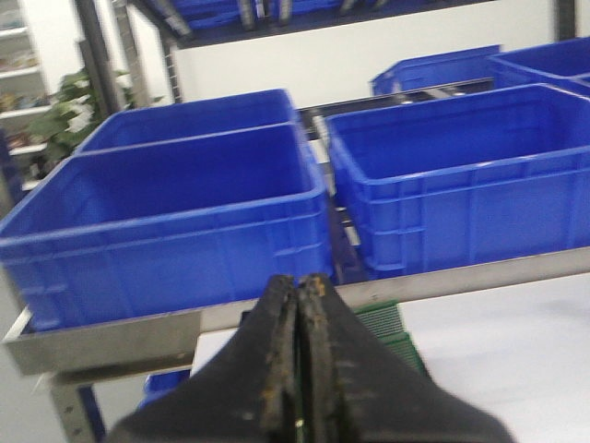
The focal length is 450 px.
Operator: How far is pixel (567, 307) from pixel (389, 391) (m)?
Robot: 0.595 meters
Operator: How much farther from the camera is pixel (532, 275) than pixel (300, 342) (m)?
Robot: 0.519 meters
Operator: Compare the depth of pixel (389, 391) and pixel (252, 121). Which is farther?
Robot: pixel (252, 121)
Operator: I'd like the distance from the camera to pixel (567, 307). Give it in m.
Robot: 0.556 meters
